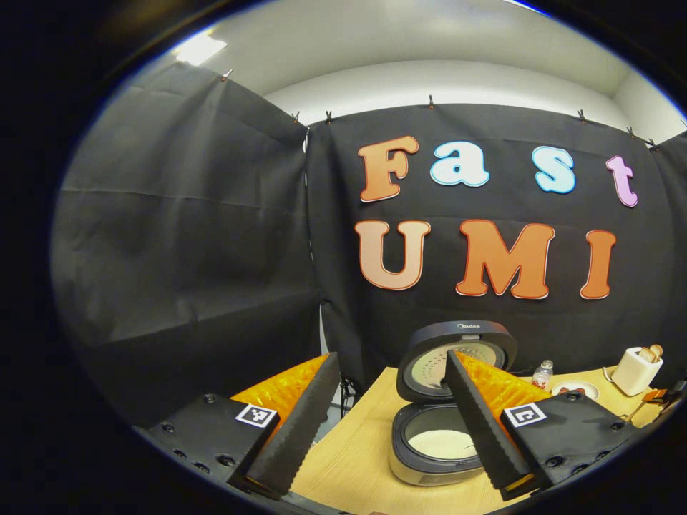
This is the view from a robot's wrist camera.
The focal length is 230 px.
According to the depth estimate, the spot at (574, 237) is fifty-two centimetres from the camera.
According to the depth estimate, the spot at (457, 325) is thirty-three centimetres from the camera.
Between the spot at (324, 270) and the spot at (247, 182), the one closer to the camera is the spot at (247, 182).
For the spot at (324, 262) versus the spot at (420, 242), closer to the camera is the spot at (420, 242).
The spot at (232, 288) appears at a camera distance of seventy-one centimetres.
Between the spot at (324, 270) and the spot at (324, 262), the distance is four centimetres.
